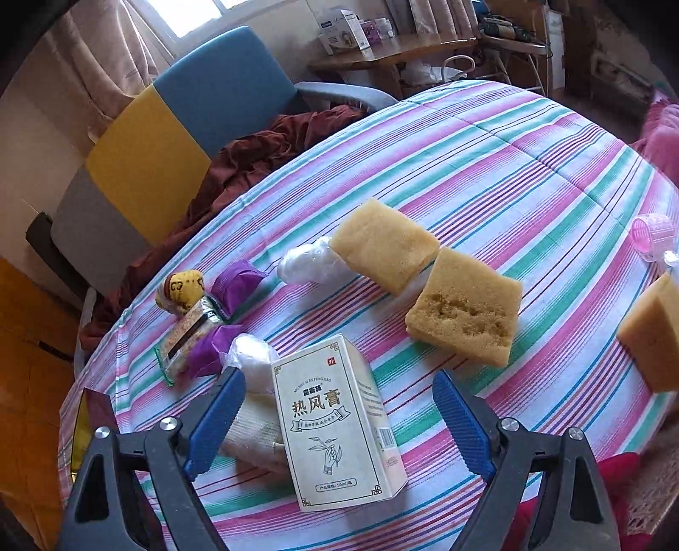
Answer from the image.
(1) What's the camera's distance to the spot at (359, 260)?
Solution: ~0.182 m
(2) What depth does the camera see the spot at (156, 367) at?
Solution: ~0.275 m
(3) Find the real distance, not the image one, between the spot at (359, 260) and the spot at (307, 480).
Solution: ~0.145 m
(4) Q: distance between the spot at (156, 367) and the spot at (414, 416)?
Solution: ~0.315 m
(5) how far away is the spot at (226, 163) from the camera in this shot
Solution: ~0.472 m
(6) How do the spot at (414, 416) and the spot at (307, 480) compare, which is closer to the camera?
Solution: the spot at (307, 480)
(7) When you look at this picture and think about how far things are from the camera, which would you say is nearer, the spot at (402, 424) or the spot at (386, 224)?
Solution: the spot at (402, 424)
(8) Distance from the spot at (386, 224) to the spot at (226, 163)?
Solution: ~0.460 m
